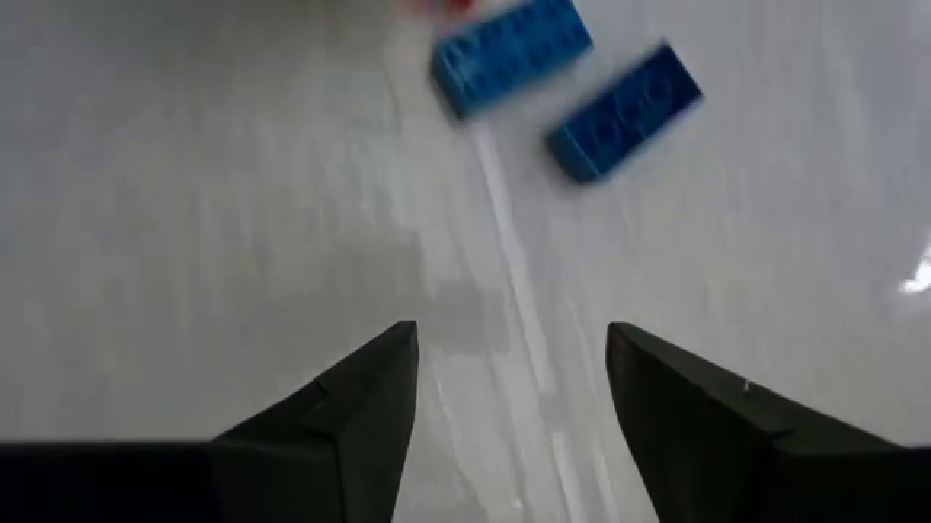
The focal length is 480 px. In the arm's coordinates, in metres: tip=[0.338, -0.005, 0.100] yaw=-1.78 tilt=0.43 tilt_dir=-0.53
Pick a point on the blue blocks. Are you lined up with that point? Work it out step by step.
Blue blocks: pixel (525, 51)
Where the gripper would land: (454, 316)
Offset right in the picture ≈ 0.027 m
Offset up in the picture ≈ 0.113 m
Picture right, in the arm's axes = (cos(yaw), sin(yaw)) = (cos(-1.78), sin(-1.78)) = (-0.208, -0.978)
Picture up, in the arm's axes = (-sin(yaw), cos(yaw)) = (0.978, -0.208)
Move = offset right * picture right + offset up * picture up = 0.027 * (-0.208, -0.978) + 0.113 * (0.978, -0.208) = (0.105, -0.050) m
Goal = tip + move = (0.338, -0.005) + (0.105, -0.050) = (0.443, -0.055) m
Distance to move = sqrt(0.105^2 + (-0.050)^2) = 0.116 m
Lined up (within 0.02 m)? 0.116 >= 0.02, so no
